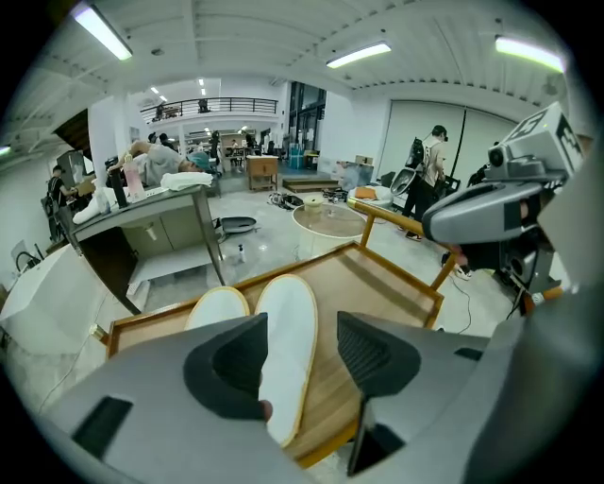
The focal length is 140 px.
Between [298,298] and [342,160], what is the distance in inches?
178.26

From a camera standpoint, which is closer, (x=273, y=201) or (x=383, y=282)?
(x=383, y=282)

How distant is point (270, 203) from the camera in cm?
241.6

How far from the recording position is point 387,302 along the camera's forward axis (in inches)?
10.27

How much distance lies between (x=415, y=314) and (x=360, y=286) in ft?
0.429

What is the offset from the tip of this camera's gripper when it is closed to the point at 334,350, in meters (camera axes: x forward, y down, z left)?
(0.077, 0.112, -0.041)

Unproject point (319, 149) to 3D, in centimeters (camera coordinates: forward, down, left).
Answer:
(459.0, -336.7, -60.7)

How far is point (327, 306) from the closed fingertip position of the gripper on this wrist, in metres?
0.163

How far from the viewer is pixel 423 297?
260mm

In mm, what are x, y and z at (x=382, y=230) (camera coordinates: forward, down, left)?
(1983, -196, -1207)

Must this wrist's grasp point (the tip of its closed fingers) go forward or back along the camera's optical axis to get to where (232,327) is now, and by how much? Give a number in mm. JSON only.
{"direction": "back", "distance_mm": 42}

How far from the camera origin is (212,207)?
2204 mm

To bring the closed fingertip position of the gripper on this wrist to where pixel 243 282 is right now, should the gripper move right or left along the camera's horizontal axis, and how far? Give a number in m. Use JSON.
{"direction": "left", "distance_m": 0.126}

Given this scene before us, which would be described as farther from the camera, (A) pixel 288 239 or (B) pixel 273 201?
(B) pixel 273 201

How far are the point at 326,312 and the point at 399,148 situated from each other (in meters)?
3.841

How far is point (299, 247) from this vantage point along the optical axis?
118.5 centimetres

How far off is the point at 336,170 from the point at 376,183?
118.7 centimetres

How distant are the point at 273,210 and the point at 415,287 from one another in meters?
2.136

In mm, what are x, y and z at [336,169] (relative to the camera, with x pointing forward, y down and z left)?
(3638, -2036, -936)

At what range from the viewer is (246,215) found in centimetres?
200.6

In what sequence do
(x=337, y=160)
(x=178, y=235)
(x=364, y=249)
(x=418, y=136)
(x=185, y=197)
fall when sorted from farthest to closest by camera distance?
(x=337, y=160) > (x=418, y=136) > (x=178, y=235) > (x=185, y=197) > (x=364, y=249)

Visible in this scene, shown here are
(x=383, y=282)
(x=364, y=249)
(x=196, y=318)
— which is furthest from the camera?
(x=364, y=249)

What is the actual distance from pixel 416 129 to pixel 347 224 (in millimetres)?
3155

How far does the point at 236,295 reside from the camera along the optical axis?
232 millimetres

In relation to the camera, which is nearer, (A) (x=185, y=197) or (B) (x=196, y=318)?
(B) (x=196, y=318)

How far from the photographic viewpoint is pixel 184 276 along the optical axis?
1011 millimetres

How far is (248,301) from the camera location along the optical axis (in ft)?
0.807
